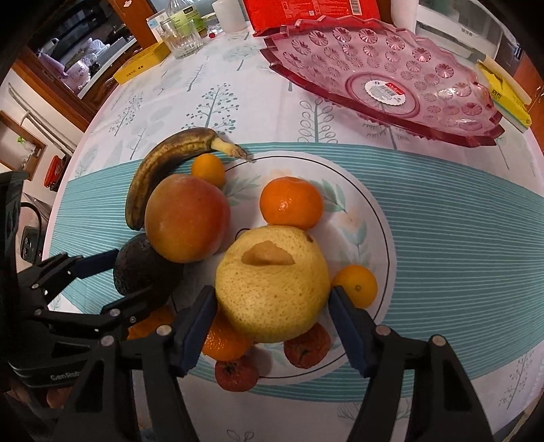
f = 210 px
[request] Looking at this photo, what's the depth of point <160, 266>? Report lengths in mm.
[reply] around 139 mm
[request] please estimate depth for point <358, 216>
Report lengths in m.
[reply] around 0.16 m
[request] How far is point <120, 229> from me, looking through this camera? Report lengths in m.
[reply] around 0.21 m
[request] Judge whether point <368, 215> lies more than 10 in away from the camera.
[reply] no
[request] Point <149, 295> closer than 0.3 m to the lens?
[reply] yes
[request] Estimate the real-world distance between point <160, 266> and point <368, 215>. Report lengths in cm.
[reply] around 17 cm
